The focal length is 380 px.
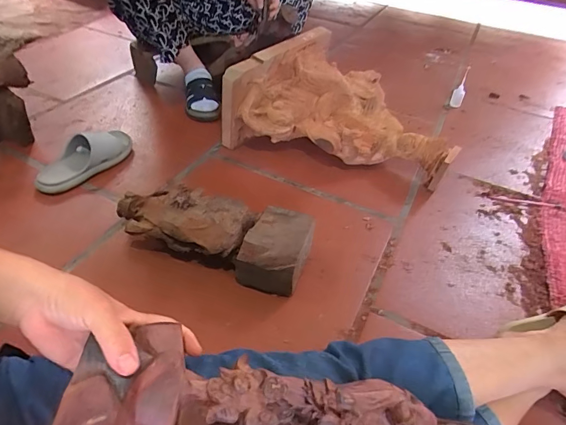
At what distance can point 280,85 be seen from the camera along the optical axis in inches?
37.53

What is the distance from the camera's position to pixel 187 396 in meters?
0.298

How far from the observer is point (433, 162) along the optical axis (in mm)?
892

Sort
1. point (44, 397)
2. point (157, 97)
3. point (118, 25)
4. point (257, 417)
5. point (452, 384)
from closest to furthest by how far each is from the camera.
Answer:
point (257, 417) < point (44, 397) < point (452, 384) < point (157, 97) < point (118, 25)

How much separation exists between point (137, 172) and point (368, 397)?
775mm

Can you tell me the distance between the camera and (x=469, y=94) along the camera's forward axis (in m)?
1.278

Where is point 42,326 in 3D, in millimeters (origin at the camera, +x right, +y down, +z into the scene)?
(-198, 93, 314)

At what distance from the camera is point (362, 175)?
0.970 metres

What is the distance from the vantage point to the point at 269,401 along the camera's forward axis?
0.309 meters

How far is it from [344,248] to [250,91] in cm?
44.1

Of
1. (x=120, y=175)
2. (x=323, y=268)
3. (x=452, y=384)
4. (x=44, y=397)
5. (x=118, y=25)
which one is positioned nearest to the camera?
(x=44, y=397)

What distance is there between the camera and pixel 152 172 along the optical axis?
0.941 meters

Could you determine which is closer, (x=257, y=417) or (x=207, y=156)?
(x=257, y=417)

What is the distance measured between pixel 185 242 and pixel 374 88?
653 mm

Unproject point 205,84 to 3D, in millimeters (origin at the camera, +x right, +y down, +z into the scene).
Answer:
(-229, -379, 1129)

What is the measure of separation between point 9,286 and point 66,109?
0.988 m

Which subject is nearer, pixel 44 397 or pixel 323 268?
pixel 44 397

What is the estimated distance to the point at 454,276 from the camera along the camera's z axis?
0.742 meters

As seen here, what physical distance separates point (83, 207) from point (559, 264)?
998 millimetres

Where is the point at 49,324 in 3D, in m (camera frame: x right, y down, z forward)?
(-0.192, 0.092, 0.315)

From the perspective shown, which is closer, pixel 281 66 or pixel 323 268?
pixel 323 268

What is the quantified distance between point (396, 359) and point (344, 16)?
1.815 meters

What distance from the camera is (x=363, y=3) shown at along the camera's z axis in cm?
208.4
